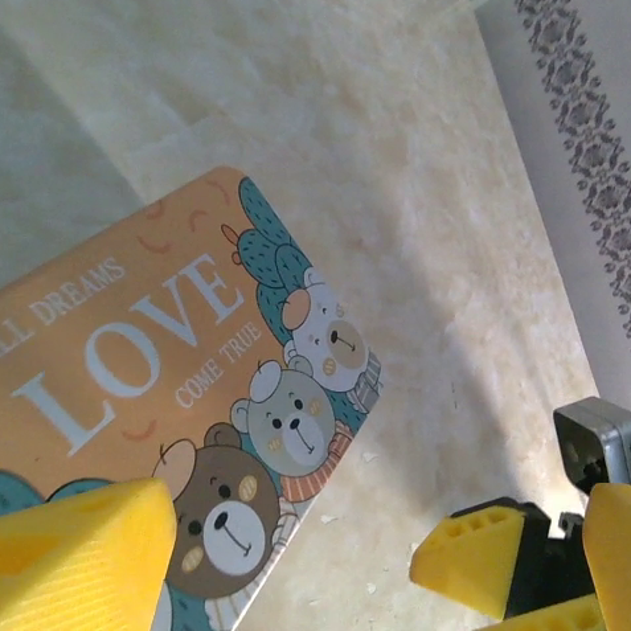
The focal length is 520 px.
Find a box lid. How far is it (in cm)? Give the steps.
Position in the image: (159, 353)
Edges: (4, 289), (325, 483)
Size in the image = √((325 − 4)² + (483 − 289)²) = 375 px
Real size ≈ 13.3 cm
Depth = focal length × real size ÷ size in the image = 520 × 13.3 ÷ 375 = 18.4 cm
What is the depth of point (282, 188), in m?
0.34
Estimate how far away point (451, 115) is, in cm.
56.4
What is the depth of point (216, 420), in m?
0.19
